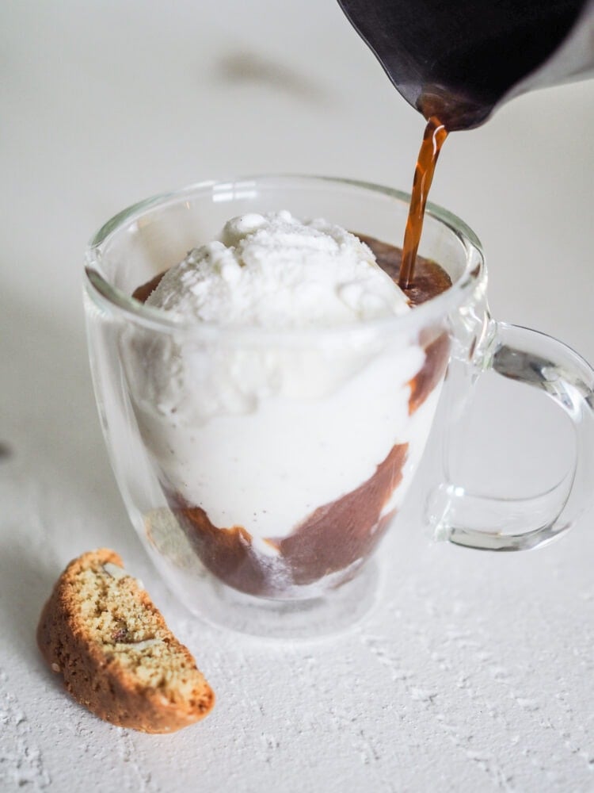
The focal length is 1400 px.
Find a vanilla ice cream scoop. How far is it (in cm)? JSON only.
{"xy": [279, 277], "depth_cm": 28.5}
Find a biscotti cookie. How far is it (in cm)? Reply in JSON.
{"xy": [119, 649], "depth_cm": 29.3}
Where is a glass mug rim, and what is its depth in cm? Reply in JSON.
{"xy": [259, 333], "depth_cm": 27.0}
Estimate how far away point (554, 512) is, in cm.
31.9
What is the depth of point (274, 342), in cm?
27.2
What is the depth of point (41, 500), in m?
0.36
